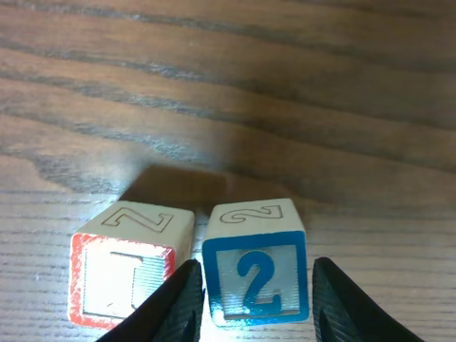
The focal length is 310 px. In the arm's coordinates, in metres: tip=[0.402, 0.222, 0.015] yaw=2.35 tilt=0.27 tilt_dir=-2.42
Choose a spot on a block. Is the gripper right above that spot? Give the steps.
Block: pixel (255, 245)
Spot straight below the gripper: (253, 282)
Error right in the picture ≈ 0.000 m
Error up in the picture ≈ 0.014 m
Picture right, in the arm's axes = (cos(yaw), sin(yaw)) = (cos(2.35), sin(2.35)) = (-0.703, 0.711)
Picture up, in the arm's axes = (-sin(yaw), cos(yaw)) = (-0.711, -0.703)
Move = error right × picture right + error up × picture up = 0.000 × (-0.703, 0.711) + 0.014 × (-0.711, -0.703) = (-0.010, -0.010) m
New position = tip + move = (0.402, 0.222) + (-0.010, -0.010) = (0.392, 0.212) m
Length of the move = √((-0.010)² + (-0.010)²) = 0.014 m
Lined up (within 0.02 m)? 0.014 < 0.02, so yes
